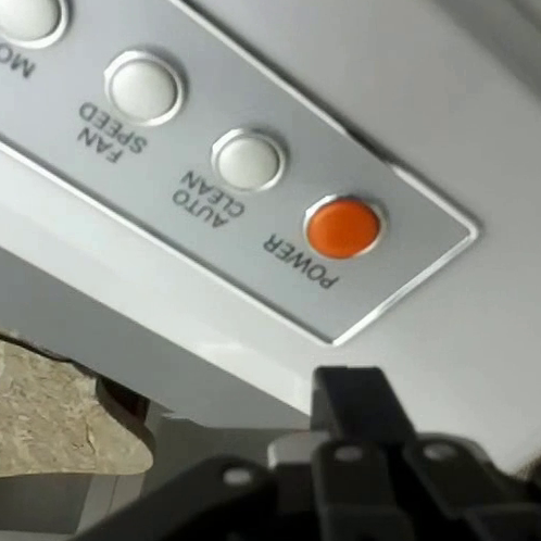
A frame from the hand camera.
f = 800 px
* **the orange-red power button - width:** 1.6 cm
